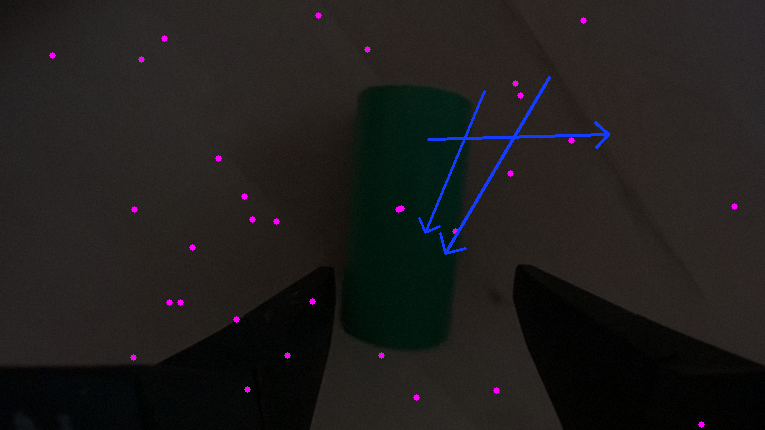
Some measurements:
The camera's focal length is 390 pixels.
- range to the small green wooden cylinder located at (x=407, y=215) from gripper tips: 3 cm.
